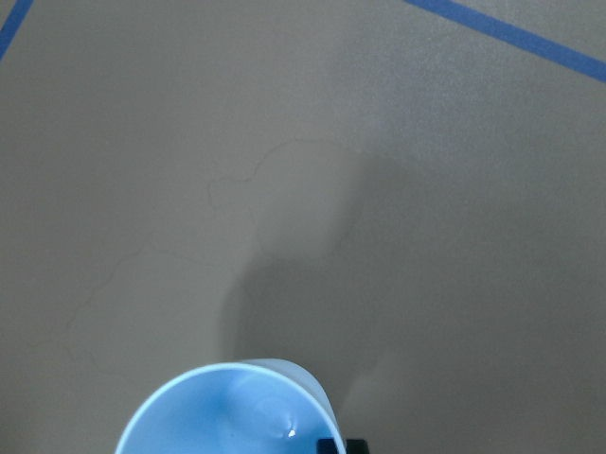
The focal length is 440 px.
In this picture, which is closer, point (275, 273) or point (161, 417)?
point (161, 417)

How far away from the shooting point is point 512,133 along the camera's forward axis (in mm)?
229

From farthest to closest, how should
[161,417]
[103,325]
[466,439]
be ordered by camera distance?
[103,325] > [466,439] > [161,417]

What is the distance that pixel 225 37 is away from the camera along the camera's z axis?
0.810 feet

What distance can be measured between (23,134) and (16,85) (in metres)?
0.030

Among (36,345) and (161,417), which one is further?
(36,345)

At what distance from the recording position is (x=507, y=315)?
8.67 inches

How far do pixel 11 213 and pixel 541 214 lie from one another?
0.945ft

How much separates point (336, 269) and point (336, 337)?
3.5 centimetres

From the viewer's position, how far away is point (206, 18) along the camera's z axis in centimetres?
24.9

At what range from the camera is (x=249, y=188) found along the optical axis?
23.7 cm

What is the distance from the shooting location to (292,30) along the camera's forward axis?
0.244 m

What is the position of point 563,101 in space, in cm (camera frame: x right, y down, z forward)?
(13.7, -6.5, 22.9)

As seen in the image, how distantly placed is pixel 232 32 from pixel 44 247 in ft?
0.525

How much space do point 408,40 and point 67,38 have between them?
0.196 meters

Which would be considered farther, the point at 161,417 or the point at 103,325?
the point at 103,325

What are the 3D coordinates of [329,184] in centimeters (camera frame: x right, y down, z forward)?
(1.4, -2.2, 23.4)

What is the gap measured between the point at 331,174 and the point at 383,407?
0.402ft

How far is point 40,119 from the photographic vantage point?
251mm

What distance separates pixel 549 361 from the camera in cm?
21.7

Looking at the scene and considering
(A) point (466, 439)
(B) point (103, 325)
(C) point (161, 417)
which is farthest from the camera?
(B) point (103, 325)

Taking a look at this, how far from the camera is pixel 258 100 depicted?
0.242 m

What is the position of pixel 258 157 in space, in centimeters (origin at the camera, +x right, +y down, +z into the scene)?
(-2.5, -3.7, 23.8)
